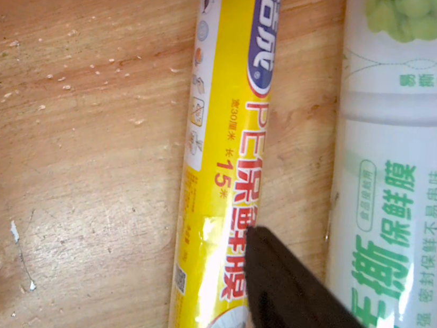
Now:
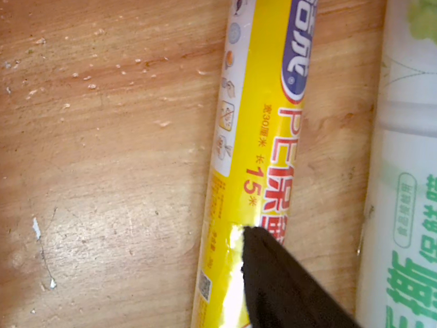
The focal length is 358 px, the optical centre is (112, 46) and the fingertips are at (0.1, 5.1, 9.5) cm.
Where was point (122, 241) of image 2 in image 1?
[101, 240]
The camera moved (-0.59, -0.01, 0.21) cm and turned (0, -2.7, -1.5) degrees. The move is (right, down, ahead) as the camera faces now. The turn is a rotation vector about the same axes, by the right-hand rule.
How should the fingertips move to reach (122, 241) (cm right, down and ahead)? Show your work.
Match in image 1: (101, 240)
Lens distortion: small
Corrected for the turn = (101, 240) rotated by (0, 2.7, 1.5) degrees = (113, 240)
Shift in x = 113 - 122 = -9 px, too small to triangulate
Depth ≈ 21.6 cm
Right of the camera ≈ 0.6 cm
Down from the camera ≈ 11.0 cm
Offset = (right, down, depth) - fingertips = (0.6, 11.0, 21.6) - (0.1, 5.1, 9.5) = (0.5, 5.9, 12.1) cm
Would closing now pinch that exact spot? no
